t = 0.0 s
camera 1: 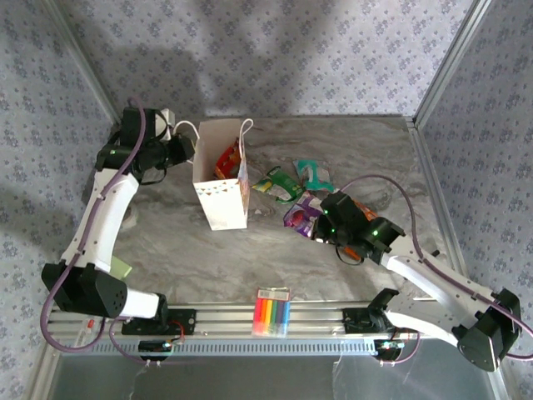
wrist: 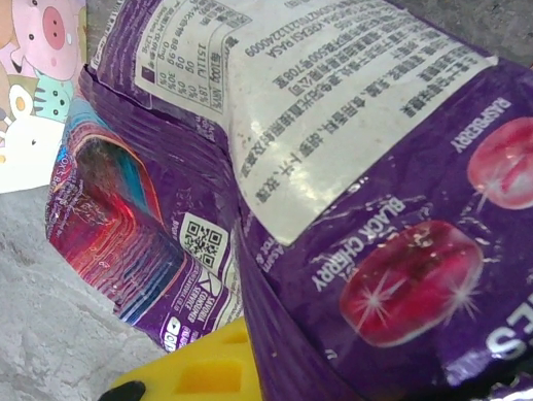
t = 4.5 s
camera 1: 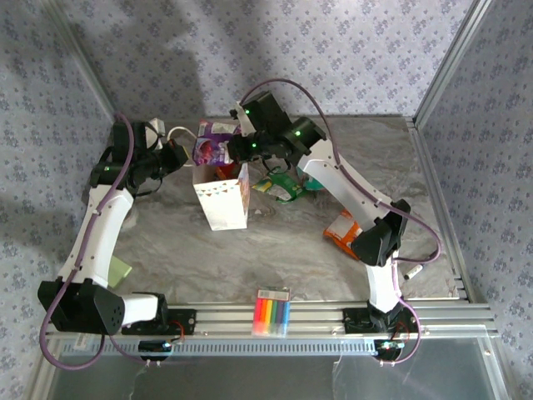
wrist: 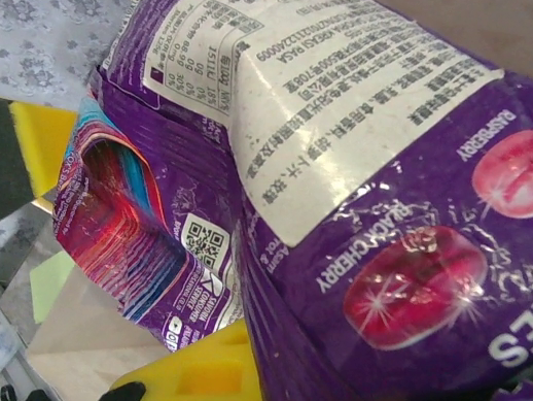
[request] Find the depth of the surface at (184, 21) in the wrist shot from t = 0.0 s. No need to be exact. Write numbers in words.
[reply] eight centimetres
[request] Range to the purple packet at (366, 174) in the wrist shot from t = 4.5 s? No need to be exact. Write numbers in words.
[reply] five centimetres
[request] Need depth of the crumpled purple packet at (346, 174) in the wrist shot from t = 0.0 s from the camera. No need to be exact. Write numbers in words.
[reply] five centimetres
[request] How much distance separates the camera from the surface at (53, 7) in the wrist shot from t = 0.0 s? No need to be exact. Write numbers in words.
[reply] twenty-six centimetres
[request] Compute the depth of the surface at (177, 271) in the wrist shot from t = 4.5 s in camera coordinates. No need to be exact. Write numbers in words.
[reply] ten centimetres
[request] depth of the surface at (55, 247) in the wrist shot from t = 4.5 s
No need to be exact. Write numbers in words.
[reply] fifty-five centimetres
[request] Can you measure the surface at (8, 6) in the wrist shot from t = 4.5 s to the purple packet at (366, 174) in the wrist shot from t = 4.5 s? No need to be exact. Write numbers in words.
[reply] fifty-seven centimetres
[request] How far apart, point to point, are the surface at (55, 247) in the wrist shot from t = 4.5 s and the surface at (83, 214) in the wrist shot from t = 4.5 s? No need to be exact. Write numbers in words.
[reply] fifty centimetres
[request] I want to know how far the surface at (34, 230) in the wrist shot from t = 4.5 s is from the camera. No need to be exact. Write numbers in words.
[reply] sixty-three centimetres
